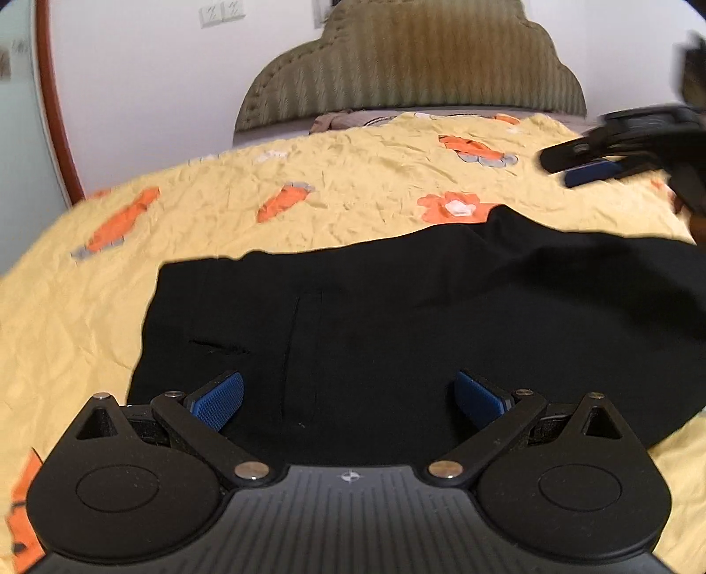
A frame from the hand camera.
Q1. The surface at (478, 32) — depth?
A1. Approximately 114 cm

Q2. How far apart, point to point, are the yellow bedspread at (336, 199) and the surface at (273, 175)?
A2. Approximately 15 cm

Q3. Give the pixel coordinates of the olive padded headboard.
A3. (411, 62)

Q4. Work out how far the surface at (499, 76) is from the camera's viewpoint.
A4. Approximately 131 cm

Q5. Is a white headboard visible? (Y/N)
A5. N

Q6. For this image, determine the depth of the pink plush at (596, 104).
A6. No pink plush in view

